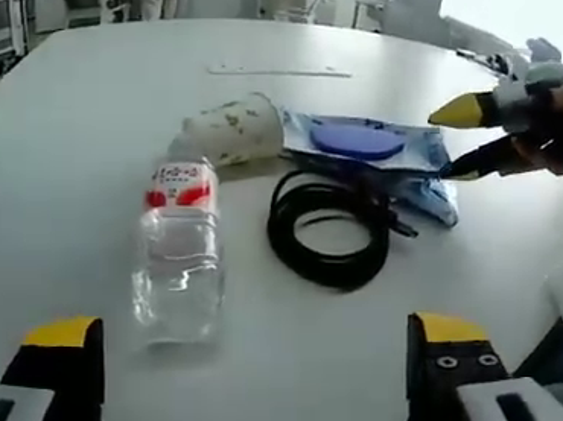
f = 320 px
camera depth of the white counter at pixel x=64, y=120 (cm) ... 37
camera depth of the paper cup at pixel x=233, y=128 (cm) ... 29
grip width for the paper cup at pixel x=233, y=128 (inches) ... 2
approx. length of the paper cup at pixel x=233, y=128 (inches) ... 4
